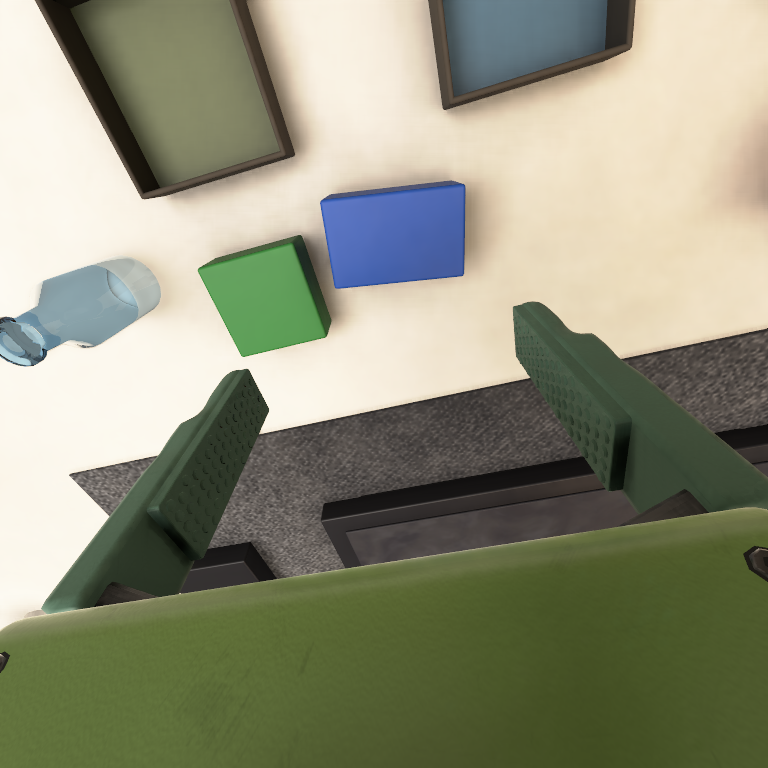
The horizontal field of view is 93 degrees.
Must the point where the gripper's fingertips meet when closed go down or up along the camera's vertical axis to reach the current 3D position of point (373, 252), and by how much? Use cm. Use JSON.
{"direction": "up", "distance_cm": 6.8}

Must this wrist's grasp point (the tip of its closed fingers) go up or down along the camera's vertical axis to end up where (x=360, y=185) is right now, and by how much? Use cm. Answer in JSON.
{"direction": "up", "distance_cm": 11.7}

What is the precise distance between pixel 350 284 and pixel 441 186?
74 millimetres

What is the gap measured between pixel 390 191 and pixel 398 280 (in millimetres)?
48

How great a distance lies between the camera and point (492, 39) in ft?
0.625

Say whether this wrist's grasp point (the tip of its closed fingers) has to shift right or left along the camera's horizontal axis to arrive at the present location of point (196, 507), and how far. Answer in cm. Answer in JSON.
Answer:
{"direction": "left", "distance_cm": 5.1}

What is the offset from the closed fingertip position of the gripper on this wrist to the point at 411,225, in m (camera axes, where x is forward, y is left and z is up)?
(0.059, -0.017, 0.081)

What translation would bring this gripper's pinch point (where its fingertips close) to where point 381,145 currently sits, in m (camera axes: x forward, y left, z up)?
(0.073, 0.000, 0.135)

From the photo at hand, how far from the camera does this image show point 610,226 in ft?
0.798

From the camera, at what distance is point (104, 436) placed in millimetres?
336

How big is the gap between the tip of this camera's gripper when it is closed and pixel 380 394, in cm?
16.8

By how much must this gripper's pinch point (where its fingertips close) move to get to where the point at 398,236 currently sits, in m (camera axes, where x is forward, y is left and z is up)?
(0.062, -0.009, 0.076)

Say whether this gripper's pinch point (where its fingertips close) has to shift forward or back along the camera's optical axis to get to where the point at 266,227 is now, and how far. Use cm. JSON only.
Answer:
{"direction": "forward", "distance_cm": 9.7}

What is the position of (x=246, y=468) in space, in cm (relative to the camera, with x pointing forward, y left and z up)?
(35.4, 13.4, -8.2)

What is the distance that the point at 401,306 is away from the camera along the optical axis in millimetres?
272

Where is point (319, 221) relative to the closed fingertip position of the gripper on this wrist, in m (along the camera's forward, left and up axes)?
(0.095, 0.042, 0.099)

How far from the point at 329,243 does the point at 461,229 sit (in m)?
0.076

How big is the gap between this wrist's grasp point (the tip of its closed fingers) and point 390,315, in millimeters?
137

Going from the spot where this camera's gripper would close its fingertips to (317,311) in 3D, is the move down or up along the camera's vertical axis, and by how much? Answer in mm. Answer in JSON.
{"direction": "up", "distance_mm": 40}

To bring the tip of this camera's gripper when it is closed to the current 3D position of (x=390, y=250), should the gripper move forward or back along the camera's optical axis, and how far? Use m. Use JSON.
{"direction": "forward", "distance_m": 0.066}
